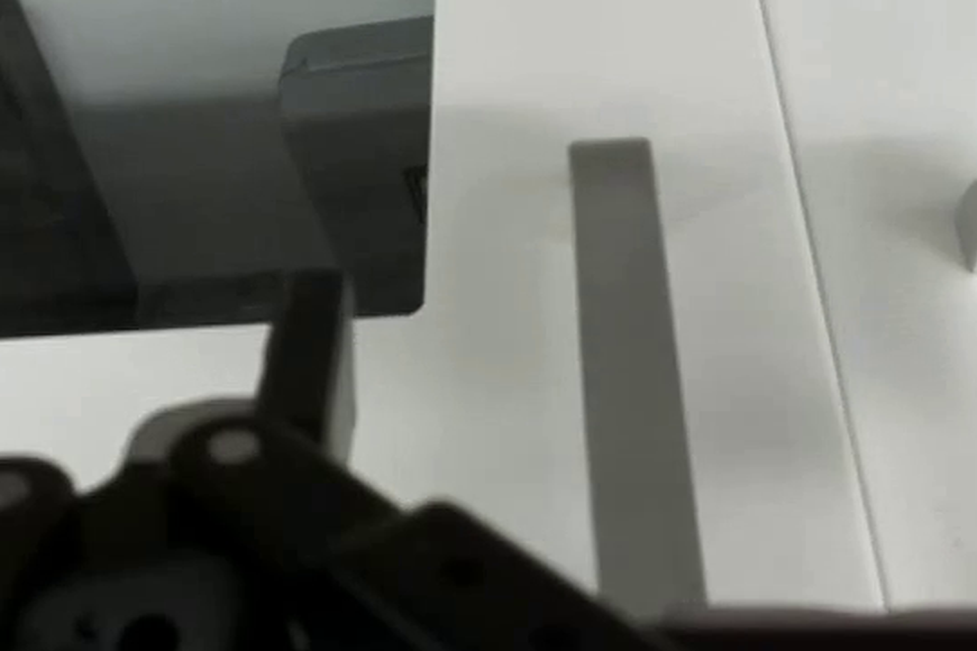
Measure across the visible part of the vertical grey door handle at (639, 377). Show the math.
True span ≈ 1.3 cm
Opposite edges: (583, 383), (678, 373)
Span in the image = √((678 - 583)² + (383 - 373)²) = 96 px
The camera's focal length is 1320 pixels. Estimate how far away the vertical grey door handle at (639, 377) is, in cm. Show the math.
Depth = focal length × true span / span in the image = 1320 × 1.3 / 96 = 17.9 cm
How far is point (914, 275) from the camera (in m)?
0.226
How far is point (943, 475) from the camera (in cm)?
20.1
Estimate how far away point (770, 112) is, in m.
0.252
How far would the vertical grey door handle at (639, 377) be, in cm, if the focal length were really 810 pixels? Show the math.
Depth = focal length × true span / span in the image = 810 × 1.3 / 96 = 11.0 cm
